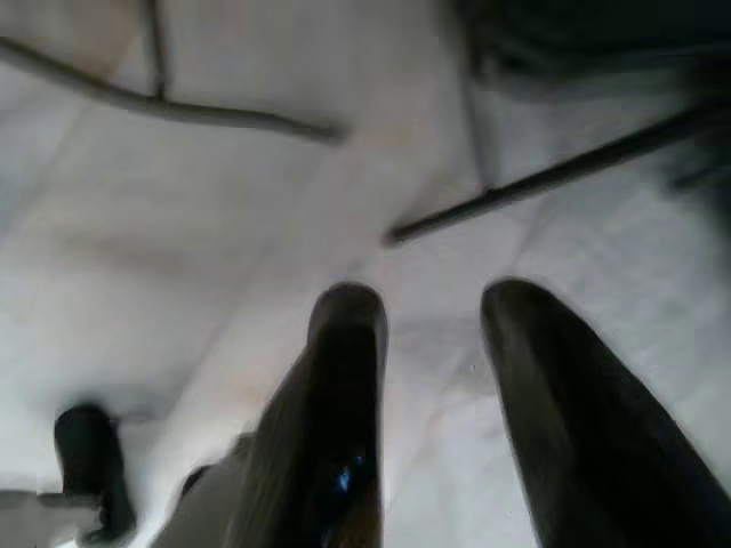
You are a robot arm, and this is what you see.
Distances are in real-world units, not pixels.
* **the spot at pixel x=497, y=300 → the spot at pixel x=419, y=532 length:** 677 mm
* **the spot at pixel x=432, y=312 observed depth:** 655 mm
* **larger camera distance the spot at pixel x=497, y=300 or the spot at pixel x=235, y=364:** the spot at pixel x=235, y=364
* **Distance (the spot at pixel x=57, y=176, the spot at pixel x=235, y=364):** 348 mm
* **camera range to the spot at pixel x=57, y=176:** 620 mm
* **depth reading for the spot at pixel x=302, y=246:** 643 mm
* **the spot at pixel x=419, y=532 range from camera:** 659 mm
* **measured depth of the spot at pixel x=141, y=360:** 617 mm
